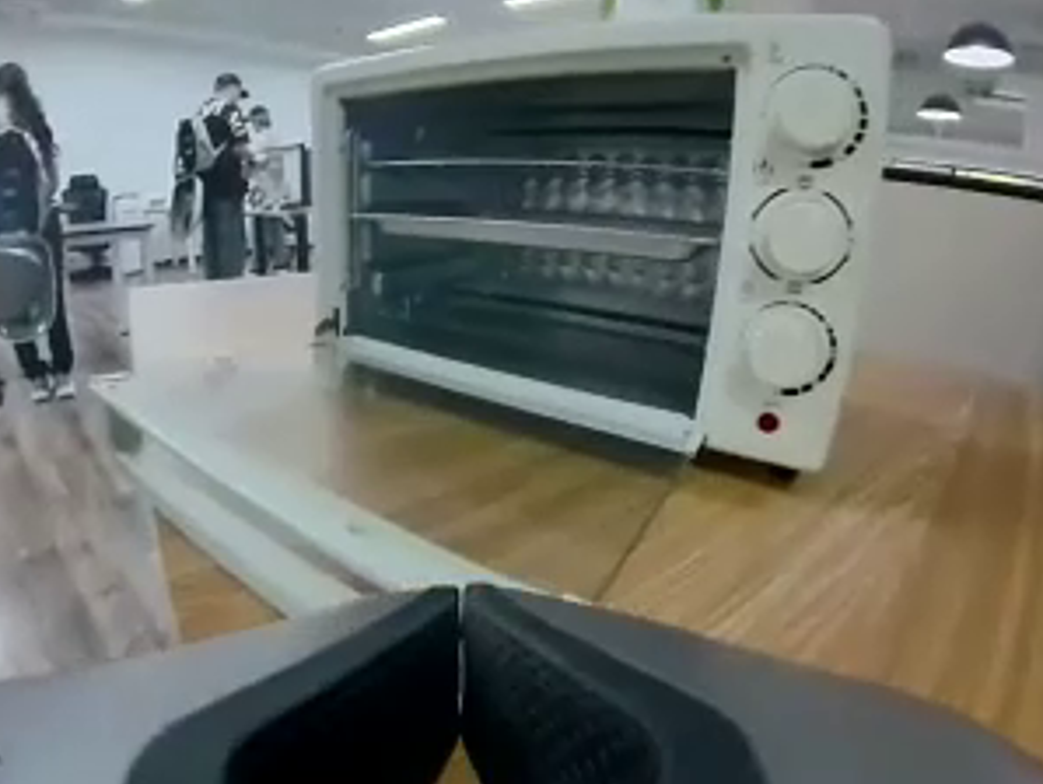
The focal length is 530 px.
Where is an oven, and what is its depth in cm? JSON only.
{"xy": [607, 239], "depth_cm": 33.5}
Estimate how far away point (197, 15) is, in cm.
505.9
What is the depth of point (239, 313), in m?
0.691
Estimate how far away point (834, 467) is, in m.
0.319
